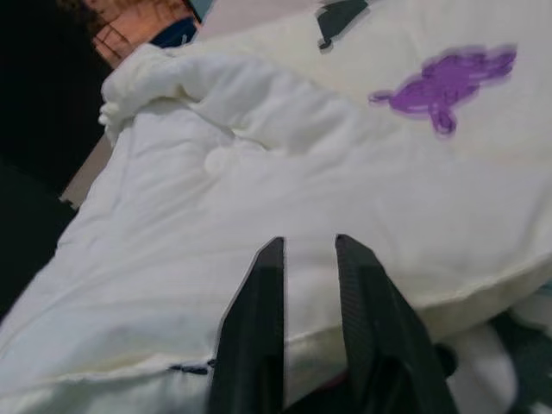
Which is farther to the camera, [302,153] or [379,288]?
[302,153]

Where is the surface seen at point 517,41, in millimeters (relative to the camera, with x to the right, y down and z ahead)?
(212, -139, 301)

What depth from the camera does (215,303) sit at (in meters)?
0.14

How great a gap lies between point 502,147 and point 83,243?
1.283ft

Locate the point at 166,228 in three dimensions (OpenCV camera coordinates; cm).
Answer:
(-7.9, 1.9, 26.0)

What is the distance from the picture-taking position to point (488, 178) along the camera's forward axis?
0.523 ft

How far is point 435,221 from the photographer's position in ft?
0.47

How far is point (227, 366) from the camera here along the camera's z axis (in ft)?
0.22

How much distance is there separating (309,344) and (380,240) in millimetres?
53

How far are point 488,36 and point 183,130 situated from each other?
308mm

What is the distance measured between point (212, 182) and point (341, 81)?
7.51 inches

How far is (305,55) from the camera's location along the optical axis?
0.45 metres

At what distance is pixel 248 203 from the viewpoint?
24.1 centimetres

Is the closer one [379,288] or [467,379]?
[379,288]

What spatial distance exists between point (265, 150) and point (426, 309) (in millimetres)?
198

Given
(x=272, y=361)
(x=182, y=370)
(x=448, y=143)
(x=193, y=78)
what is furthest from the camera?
(x=193, y=78)

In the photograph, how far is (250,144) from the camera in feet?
1.00

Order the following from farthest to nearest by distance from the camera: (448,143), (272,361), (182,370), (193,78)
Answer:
1. (193,78)
2. (448,143)
3. (182,370)
4. (272,361)

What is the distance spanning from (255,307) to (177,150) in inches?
11.81

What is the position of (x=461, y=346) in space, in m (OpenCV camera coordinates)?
(0.075, 0.057, 0.137)

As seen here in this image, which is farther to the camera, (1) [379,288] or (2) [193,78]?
(2) [193,78]

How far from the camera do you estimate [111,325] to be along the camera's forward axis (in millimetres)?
144

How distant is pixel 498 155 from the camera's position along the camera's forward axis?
236mm
